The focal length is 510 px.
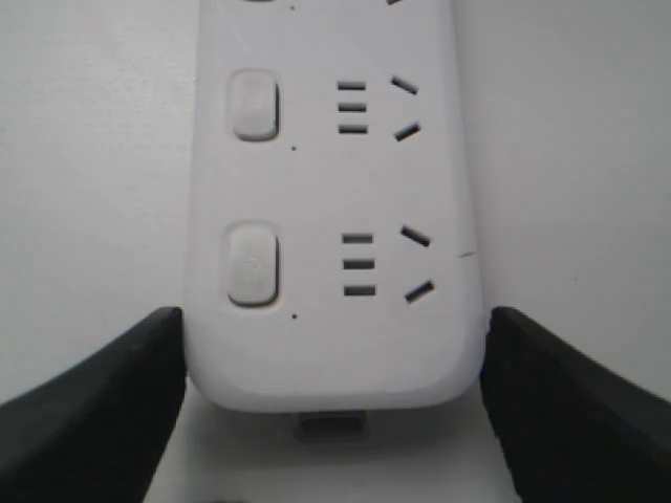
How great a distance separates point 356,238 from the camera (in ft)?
0.41

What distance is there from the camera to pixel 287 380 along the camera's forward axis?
115mm

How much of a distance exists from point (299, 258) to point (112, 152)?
0.248 feet

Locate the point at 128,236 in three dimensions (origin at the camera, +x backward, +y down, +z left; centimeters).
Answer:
(-15.2, 0.2, 6.0)

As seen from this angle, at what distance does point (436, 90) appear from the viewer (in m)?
0.14

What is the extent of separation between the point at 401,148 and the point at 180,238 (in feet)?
0.23

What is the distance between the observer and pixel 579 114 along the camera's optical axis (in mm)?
179

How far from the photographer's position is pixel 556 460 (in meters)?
0.09

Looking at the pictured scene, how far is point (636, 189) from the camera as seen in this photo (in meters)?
0.17

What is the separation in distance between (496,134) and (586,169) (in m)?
0.03

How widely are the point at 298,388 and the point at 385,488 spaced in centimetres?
4.6

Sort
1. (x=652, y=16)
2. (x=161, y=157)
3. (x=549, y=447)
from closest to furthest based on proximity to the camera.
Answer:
1. (x=549, y=447)
2. (x=161, y=157)
3. (x=652, y=16)

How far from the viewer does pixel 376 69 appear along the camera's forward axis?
0.14 meters

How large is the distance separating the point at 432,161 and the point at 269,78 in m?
0.05

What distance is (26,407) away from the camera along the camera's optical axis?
0.08 meters

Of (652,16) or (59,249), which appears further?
(652,16)

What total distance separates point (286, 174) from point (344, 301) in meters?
0.04

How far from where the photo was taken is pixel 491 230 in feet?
0.54

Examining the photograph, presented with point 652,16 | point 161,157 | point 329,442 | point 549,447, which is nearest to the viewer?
point 549,447

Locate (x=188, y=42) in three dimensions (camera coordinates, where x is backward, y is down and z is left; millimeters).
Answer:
(-173, -62, 48)

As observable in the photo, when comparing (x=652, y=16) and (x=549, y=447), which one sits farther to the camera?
(x=652, y=16)

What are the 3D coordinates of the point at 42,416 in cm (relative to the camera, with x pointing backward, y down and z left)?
(-7.6, 2.7, 4.2)

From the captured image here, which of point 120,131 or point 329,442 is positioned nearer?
point 329,442
